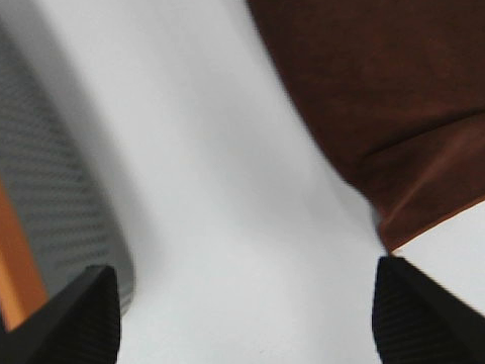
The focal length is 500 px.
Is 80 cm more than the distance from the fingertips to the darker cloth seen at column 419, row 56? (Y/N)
Y
